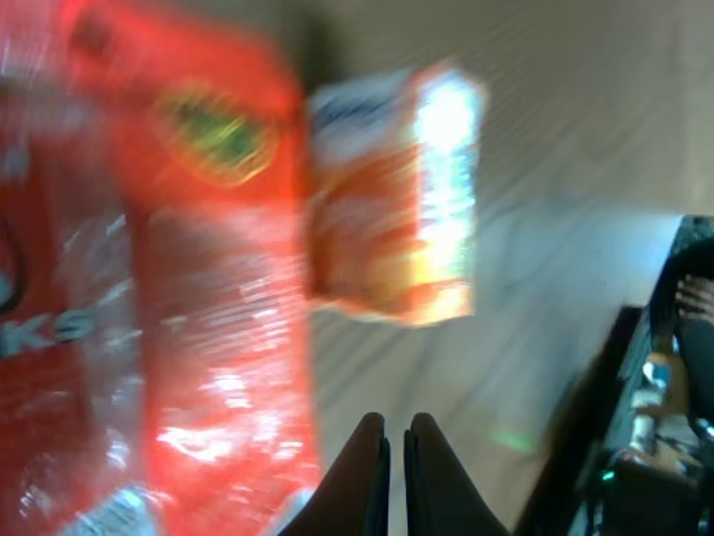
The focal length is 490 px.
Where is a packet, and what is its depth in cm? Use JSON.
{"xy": [396, 119], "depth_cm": 14.0}
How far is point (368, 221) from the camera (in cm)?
14.7
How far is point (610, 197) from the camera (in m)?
0.450
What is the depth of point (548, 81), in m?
0.323
